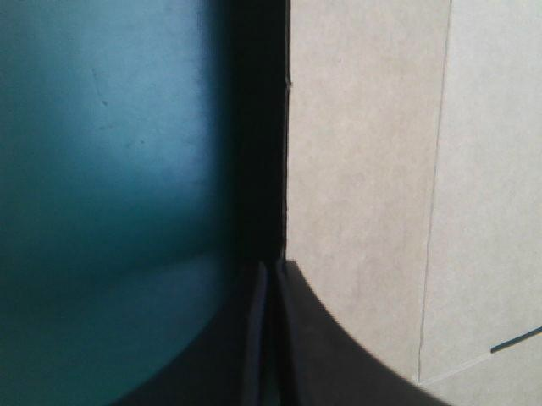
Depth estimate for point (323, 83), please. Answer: Point (323, 83) has a depth from the camera of 14.9 centimeters.
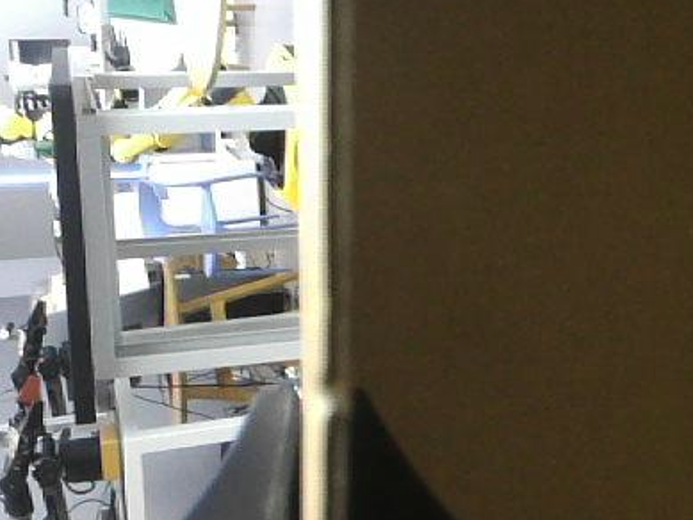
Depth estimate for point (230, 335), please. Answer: Point (230, 335) has a depth from the camera of 242.0 centimeters.
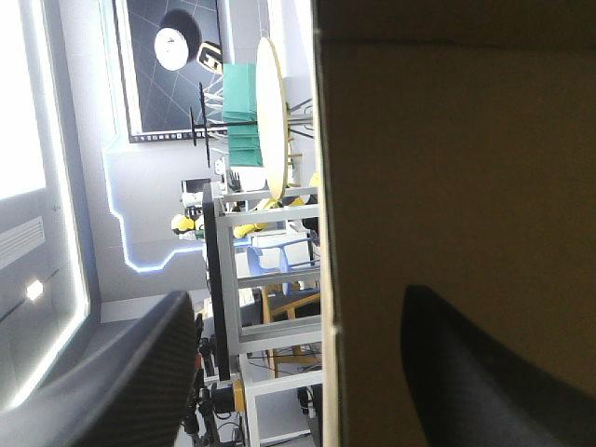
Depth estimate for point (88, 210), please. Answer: Point (88, 210) has a depth from the camera of 541.2 centimeters.
